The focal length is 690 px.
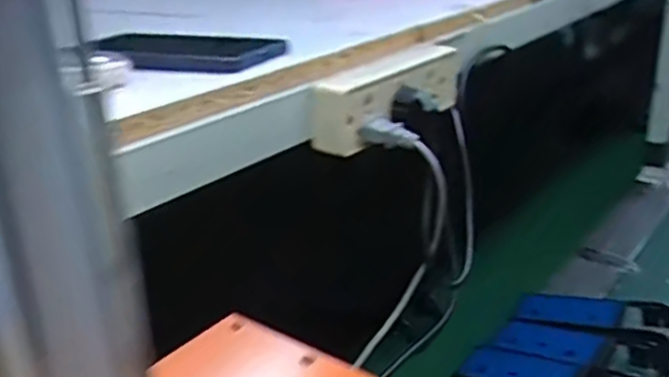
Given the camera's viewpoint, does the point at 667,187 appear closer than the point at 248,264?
No

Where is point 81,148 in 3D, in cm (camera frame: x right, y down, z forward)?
(-6.9, -1.1, 18.9)

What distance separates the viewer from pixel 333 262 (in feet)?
1.910

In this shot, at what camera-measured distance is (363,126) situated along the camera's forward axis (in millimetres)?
504

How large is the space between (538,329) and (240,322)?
0.669m

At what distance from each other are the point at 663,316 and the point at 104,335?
0.925 m

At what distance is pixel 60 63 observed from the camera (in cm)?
18.3

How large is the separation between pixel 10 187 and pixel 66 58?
0.037 metres

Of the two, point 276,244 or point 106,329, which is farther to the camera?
point 276,244

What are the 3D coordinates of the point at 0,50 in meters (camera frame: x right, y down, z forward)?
(-0.083, -0.034, 0.172)

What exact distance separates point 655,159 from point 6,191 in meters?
1.495

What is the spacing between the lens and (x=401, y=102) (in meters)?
0.535

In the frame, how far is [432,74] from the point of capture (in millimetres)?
571

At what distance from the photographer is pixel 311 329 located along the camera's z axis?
62.7 centimetres

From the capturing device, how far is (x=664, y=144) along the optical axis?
1.426 metres

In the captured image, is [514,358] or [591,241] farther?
[591,241]

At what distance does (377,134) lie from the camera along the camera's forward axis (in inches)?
19.78

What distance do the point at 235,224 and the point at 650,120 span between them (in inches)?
37.35

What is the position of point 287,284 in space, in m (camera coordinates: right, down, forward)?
(-0.042, 0.085, 0.613)

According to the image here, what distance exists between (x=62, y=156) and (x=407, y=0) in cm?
67.5

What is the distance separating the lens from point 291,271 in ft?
1.983

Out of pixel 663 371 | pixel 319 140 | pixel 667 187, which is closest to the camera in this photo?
pixel 319 140

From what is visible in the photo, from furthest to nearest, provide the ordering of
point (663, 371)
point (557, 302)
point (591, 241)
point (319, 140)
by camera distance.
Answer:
1. point (591, 241)
2. point (557, 302)
3. point (663, 371)
4. point (319, 140)
